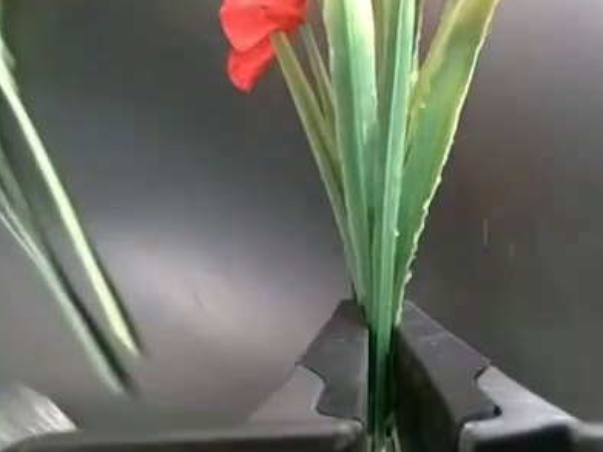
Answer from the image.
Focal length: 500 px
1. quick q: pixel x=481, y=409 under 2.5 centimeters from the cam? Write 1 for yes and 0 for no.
0
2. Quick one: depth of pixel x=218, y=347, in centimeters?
Close to 22.1 centimeters.
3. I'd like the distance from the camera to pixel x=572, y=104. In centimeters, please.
Looks like 20.4 centimeters.
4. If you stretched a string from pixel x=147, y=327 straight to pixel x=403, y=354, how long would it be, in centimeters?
Around 17.8 centimeters, point to point.
